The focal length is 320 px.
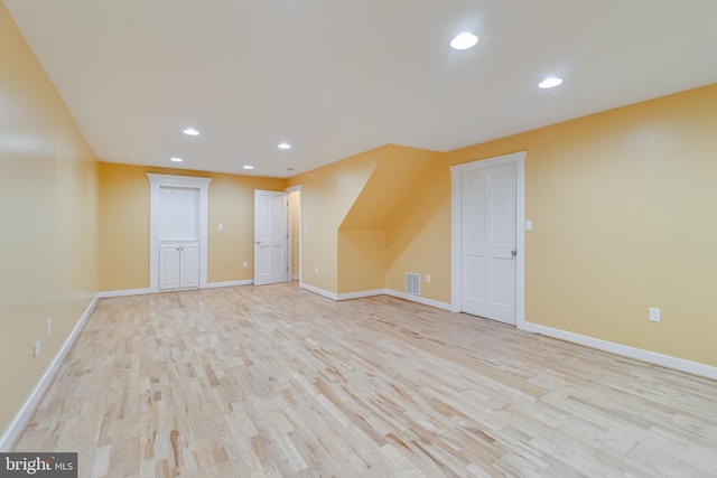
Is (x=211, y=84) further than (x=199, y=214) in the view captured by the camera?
No

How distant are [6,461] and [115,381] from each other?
3.21 feet

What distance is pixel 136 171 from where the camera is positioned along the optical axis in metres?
5.76

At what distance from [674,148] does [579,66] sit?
1.32 meters

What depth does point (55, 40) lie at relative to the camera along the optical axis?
6.42ft

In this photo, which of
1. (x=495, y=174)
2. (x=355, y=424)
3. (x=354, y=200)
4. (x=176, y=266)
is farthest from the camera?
(x=176, y=266)

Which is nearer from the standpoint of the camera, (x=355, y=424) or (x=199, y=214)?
(x=355, y=424)

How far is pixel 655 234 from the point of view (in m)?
2.86

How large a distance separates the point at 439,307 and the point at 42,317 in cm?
441

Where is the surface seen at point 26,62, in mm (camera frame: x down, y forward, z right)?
(-1103, 1992, -2070)

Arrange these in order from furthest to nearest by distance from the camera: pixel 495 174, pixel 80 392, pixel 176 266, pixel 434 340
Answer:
pixel 176 266
pixel 495 174
pixel 434 340
pixel 80 392

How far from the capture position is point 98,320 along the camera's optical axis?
4.19 meters

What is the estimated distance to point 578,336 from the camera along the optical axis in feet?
11.0

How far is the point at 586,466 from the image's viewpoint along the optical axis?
5.38 ft

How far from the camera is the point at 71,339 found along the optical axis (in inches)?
130

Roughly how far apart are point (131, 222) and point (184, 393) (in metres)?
4.61

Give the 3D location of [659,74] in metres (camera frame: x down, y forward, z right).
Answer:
(-1.23, 2.38, 2.24)

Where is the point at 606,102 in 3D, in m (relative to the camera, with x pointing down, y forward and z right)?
(-1.25, 2.91, 2.26)

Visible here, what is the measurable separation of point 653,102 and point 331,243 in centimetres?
433

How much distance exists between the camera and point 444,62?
2211mm

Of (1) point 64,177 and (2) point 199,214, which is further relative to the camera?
(2) point 199,214

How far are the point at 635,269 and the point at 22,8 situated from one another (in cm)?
476

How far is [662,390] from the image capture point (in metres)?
2.41
